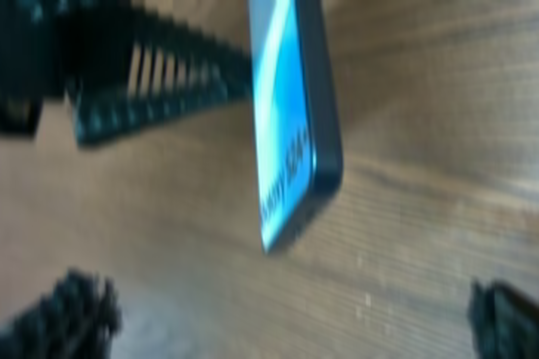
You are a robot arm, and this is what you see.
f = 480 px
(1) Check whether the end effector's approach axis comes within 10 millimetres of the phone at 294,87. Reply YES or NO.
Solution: NO
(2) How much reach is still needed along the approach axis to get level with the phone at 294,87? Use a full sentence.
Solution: Along the gripper's pointing direction, the phone at 294,87 lies ahead of the fingertips by 54 millimetres.
